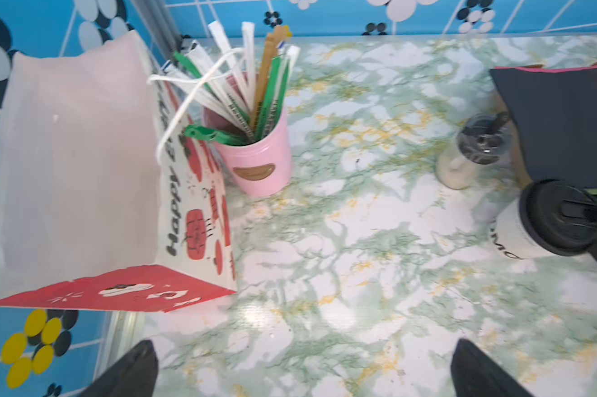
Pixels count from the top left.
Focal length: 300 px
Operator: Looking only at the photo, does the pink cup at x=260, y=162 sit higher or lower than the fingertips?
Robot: Higher.
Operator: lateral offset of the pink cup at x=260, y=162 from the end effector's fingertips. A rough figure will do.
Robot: 5 centimeters to the left.
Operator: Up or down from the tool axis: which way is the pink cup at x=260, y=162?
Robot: Down.
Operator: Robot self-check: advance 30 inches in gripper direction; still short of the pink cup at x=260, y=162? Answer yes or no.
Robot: No.
